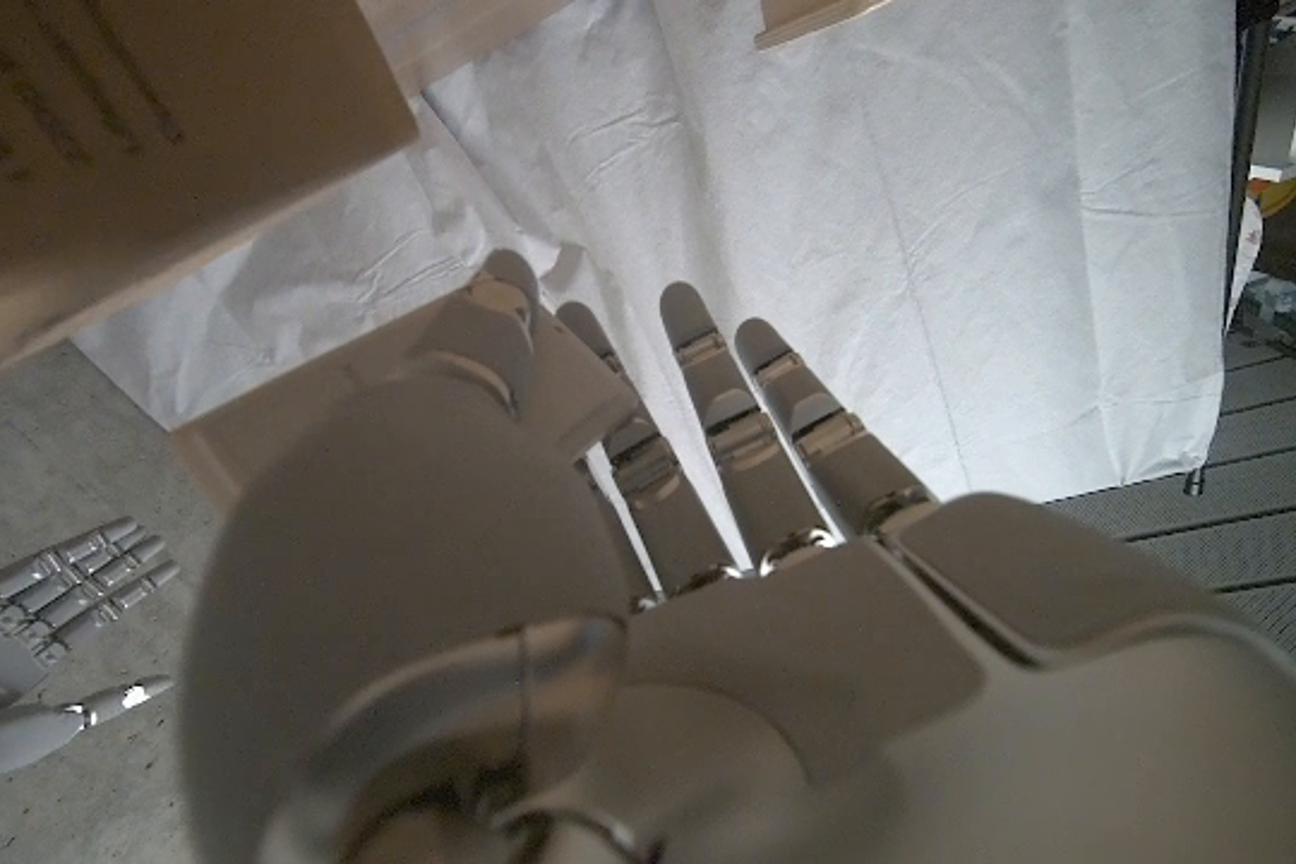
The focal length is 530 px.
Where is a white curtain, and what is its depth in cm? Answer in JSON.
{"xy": [925, 265], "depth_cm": 69.9}
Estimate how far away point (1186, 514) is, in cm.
152.4
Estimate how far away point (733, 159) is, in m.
0.65
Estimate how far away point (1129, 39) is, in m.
0.56
